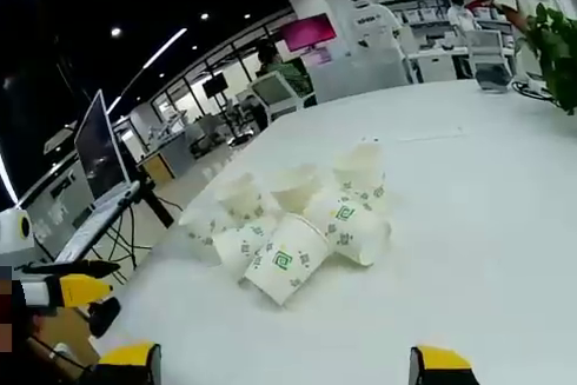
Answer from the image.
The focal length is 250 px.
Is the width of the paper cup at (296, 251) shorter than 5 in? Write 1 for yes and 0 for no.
1
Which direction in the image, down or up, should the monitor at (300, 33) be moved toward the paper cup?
down
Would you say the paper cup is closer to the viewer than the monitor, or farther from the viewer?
closer
